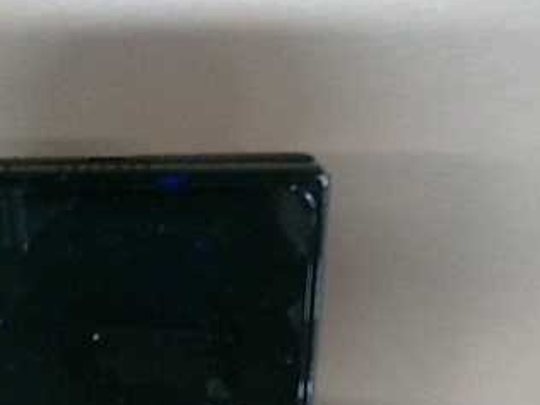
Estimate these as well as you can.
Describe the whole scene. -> A dark, shiny object with straight edges and a slightly rounded corner extends in from the left and bottom of the view. Behind it is a plain, pale beige or greyish background, and the image is rather blurry.
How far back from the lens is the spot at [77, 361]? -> 11.5 centimeters
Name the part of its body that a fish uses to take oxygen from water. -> A fish uses its gills to take oxygen from water.
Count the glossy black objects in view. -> There is one glossy black object in view.
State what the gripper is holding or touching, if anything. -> No gripper is visible in the photo, so nothing can be seen being held or touched by it.
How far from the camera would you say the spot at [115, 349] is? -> 11.5 centimeters
